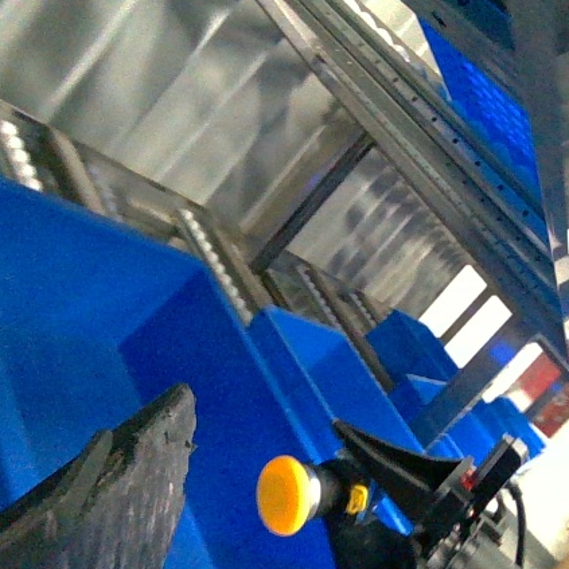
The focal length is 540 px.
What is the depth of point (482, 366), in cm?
105.4
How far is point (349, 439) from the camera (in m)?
0.342
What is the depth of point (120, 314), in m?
0.687
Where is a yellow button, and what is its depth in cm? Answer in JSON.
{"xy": [283, 483], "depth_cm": 30.0}
